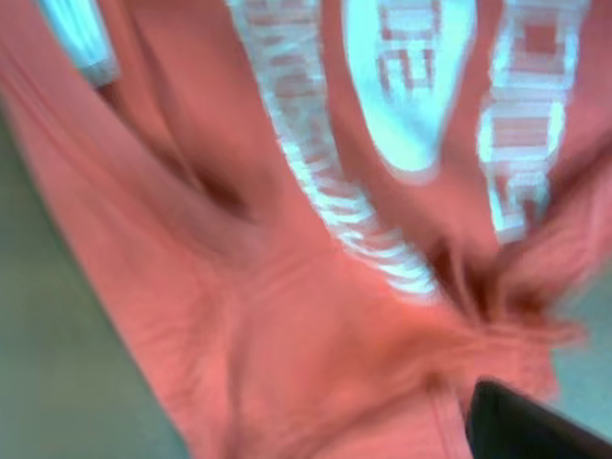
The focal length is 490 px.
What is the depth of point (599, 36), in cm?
23.1
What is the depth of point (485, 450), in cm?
8.9
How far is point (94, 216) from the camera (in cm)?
19.5
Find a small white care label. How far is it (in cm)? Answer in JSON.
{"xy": [89, 35], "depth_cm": 17.0}
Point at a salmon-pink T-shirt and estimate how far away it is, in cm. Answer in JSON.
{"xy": [381, 141], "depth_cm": 21.9}
